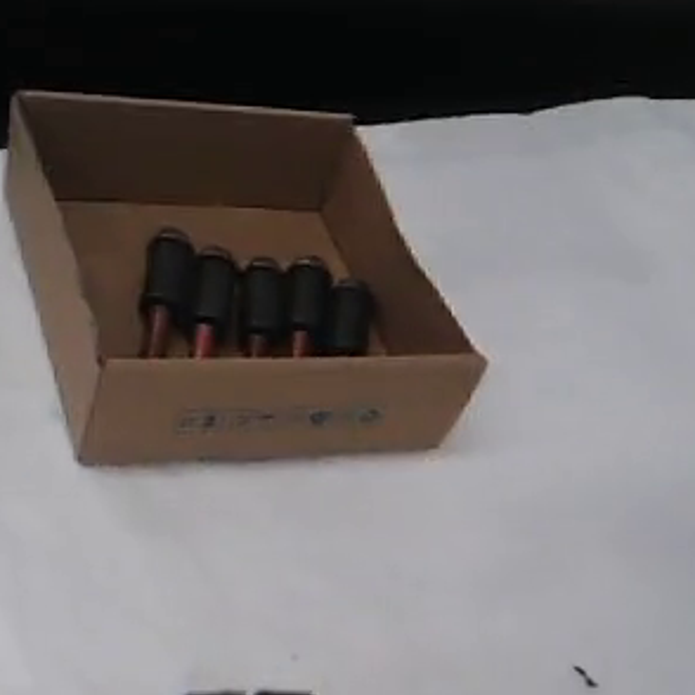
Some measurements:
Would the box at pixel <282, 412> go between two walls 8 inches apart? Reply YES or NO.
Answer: YES.
